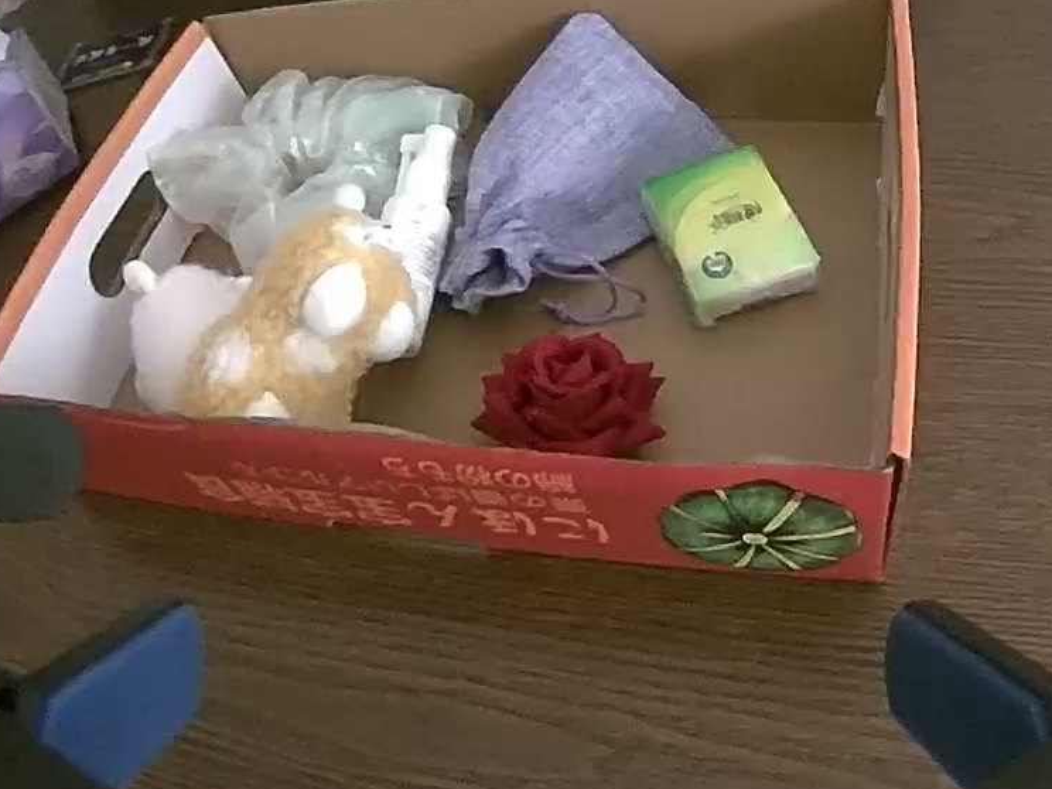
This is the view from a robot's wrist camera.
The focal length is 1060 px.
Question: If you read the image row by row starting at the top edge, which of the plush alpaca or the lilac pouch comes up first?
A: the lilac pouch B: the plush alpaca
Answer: A: the lilac pouch

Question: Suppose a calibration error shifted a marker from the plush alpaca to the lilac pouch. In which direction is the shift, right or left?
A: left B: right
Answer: B: right

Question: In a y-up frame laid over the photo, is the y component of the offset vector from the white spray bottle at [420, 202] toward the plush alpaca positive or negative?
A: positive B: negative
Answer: B: negative

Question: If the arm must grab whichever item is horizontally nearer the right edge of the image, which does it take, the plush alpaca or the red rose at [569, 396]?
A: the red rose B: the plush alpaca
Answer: A: the red rose

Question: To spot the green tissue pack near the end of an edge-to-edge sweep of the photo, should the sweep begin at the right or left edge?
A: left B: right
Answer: A: left

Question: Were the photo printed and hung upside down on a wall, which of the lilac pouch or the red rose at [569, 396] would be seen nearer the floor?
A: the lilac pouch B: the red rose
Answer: A: the lilac pouch

